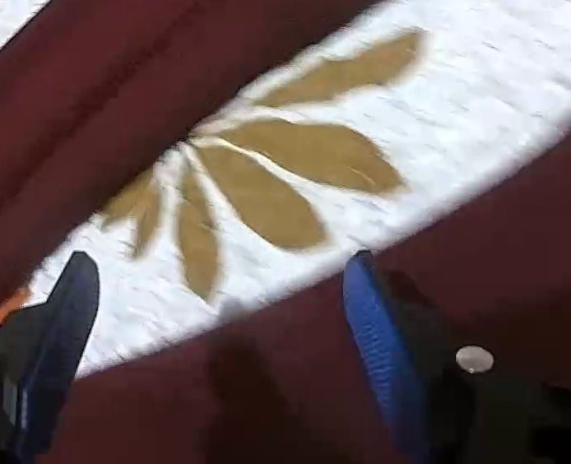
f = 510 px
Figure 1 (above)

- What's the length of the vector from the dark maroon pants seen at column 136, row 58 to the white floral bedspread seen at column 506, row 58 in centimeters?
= 16.4
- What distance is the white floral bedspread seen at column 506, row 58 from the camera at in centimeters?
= 16.4
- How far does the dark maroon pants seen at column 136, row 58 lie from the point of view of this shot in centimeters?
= 22.2
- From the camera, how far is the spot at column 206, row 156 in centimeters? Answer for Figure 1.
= 20.0
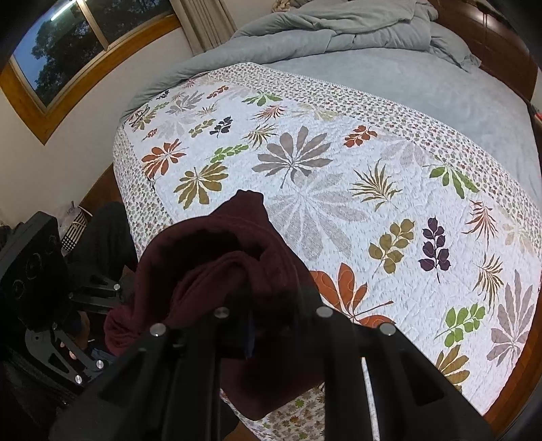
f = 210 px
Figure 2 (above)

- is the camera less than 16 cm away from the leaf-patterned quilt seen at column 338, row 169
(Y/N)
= N
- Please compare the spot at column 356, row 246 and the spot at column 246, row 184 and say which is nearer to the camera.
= spot at column 356, row 246
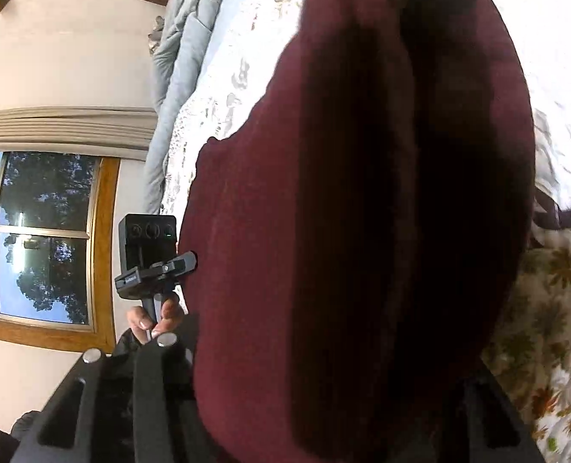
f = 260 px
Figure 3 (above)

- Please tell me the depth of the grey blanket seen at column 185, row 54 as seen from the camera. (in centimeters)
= 82.0
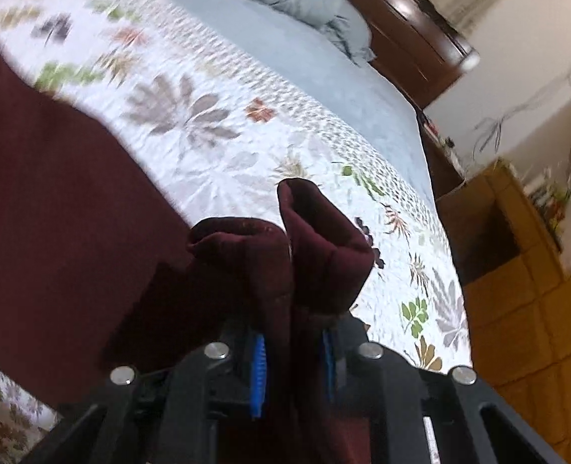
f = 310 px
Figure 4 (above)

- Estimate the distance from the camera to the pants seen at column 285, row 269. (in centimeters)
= 9.9
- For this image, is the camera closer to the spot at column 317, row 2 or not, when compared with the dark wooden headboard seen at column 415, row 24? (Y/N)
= Y
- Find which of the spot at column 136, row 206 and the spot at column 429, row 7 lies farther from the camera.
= spot at column 429, row 7
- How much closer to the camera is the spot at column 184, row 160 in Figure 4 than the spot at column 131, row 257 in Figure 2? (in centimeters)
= 18.5
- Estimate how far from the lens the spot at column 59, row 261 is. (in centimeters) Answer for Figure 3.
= 132.3
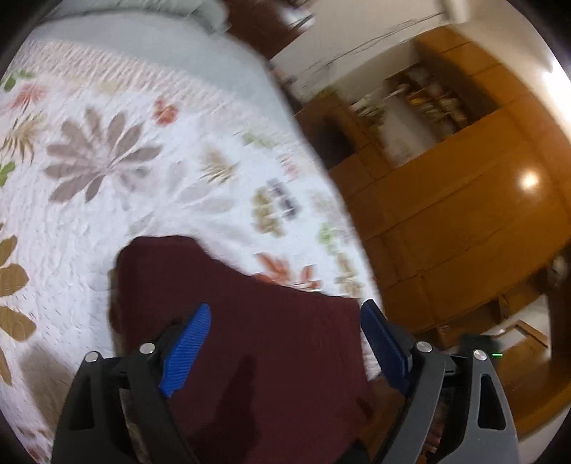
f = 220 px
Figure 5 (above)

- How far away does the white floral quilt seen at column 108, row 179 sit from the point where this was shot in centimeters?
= 18.2
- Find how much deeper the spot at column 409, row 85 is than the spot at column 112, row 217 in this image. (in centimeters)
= 159.7
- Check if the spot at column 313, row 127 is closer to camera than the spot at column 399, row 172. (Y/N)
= N
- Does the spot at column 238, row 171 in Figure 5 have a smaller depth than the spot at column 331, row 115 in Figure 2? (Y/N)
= Y
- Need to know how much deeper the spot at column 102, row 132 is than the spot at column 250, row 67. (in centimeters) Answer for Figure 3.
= 101.9
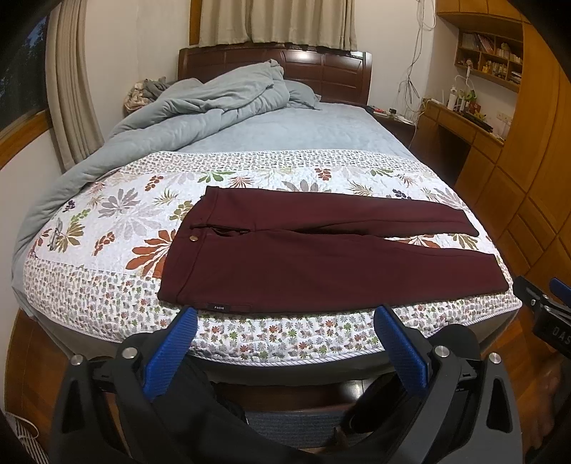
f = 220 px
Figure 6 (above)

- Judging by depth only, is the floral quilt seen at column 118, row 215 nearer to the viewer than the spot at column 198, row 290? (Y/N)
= N
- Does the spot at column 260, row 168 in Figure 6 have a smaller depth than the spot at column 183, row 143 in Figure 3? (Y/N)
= Y
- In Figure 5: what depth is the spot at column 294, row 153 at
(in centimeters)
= 63.4
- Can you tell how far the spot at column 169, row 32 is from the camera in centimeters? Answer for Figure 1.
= 21.8
